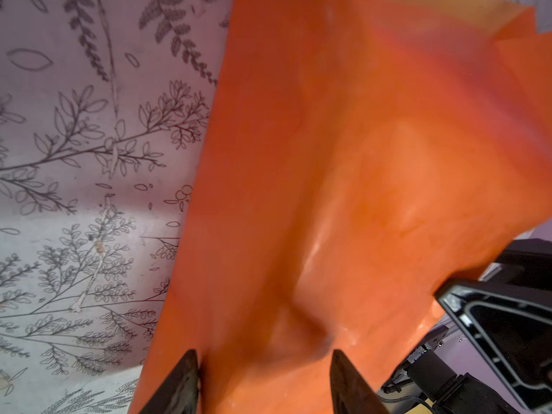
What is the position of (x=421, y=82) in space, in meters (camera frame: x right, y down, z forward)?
(0.036, -0.029, 0.065)

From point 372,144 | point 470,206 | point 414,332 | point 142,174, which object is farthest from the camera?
point 414,332

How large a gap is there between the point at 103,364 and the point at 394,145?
0.608 ft

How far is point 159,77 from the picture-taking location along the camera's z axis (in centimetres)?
9.7

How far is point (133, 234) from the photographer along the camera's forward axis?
116 mm

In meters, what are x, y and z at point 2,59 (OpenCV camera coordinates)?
(-0.085, -0.043, 0.075)

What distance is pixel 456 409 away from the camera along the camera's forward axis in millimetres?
370

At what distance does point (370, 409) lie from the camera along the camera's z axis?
0.06 metres

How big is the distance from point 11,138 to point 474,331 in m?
0.22

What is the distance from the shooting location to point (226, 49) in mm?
102

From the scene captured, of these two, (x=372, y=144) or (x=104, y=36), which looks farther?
(x=104, y=36)

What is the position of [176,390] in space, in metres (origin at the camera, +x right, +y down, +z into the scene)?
(-0.029, 0.051, 0.068)

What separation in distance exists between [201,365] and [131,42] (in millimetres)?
111

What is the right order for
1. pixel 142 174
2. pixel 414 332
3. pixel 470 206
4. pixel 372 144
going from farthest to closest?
pixel 414 332
pixel 142 174
pixel 470 206
pixel 372 144

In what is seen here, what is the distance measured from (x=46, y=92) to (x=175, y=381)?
99 millimetres

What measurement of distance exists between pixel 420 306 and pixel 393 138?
0.10 meters

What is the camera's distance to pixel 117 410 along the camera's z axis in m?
0.16

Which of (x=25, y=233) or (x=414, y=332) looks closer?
(x=25, y=233)

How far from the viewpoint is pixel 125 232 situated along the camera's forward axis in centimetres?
11.4

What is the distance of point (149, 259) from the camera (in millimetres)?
126

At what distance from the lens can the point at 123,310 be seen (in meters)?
0.13

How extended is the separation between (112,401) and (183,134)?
0.576 feet

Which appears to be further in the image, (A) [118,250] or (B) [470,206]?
(A) [118,250]
